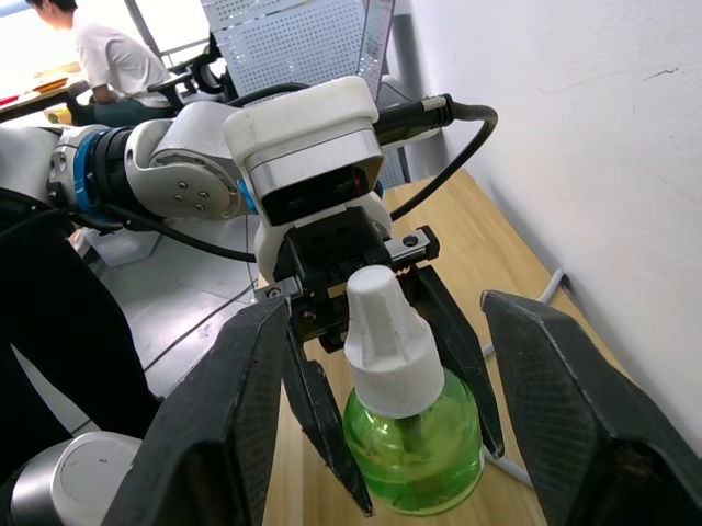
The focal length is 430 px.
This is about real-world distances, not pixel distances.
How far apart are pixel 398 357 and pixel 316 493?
21.1 centimetres

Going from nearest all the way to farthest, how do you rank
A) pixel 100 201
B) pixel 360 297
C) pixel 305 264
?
pixel 360 297 < pixel 305 264 < pixel 100 201

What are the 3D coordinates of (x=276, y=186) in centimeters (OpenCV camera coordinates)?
(-2.2, -2.4, 13.1)

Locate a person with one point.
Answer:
(116, 57)

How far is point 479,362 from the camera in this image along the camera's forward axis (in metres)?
0.148

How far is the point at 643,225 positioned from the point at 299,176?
26.9 cm

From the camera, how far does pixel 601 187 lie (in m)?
0.331

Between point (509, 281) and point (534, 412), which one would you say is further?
point (509, 281)

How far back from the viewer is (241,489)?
6.2cm

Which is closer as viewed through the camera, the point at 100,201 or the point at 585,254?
the point at 100,201

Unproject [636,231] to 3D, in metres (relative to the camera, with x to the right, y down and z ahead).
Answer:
(0.204, -0.025, 0.299)

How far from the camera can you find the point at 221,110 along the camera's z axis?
0.861 ft

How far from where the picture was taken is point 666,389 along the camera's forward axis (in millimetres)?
291

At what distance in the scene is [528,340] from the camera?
7.9cm

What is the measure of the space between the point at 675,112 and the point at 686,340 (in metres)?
0.145

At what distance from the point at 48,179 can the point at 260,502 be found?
0.915 feet

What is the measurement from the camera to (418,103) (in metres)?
0.179

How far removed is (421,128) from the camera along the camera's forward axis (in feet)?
0.601
